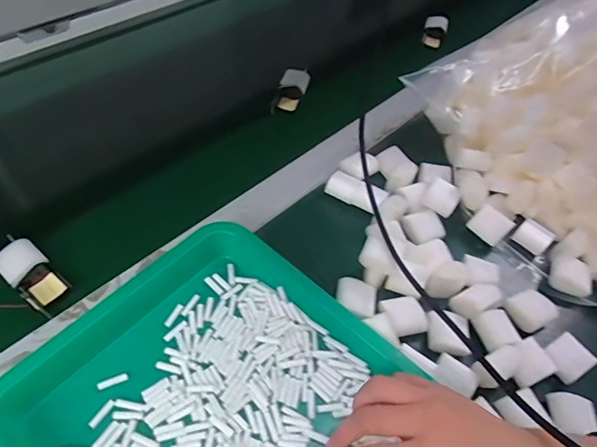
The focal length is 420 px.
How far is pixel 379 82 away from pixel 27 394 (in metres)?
0.998

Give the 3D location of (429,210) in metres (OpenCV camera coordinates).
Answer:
(0.145, -0.014, 0.474)

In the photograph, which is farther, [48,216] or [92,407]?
[48,216]

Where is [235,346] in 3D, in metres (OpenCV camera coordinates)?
(-0.055, 0.107, 0.372)

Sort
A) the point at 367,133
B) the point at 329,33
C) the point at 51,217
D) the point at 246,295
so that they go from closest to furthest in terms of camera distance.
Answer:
the point at 246,295 < the point at 367,133 < the point at 51,217 < the point at 329,33

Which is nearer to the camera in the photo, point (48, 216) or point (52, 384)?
point (52, 384)

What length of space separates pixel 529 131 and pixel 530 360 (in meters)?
0.246

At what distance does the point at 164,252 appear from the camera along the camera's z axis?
17.13 inches

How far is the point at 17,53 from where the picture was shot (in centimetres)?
64.9

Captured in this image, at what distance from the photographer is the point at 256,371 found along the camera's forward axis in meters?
0.362

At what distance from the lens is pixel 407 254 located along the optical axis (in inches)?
16.31

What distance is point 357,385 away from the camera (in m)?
0.362

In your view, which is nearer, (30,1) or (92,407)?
(92,407)

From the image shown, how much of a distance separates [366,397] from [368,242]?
0.150m

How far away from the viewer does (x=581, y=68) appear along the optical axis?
463 millimetres

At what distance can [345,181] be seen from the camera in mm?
487

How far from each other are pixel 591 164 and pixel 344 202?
26.7cm

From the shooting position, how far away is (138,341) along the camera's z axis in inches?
14.53

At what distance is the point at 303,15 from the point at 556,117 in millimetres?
803

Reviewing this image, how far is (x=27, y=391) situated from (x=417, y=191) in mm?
417

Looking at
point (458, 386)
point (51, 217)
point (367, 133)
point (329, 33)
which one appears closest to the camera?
point (458, 386)

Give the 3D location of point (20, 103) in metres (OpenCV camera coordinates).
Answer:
(-0.442, -0.190, 0.664)

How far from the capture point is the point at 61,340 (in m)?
0.364
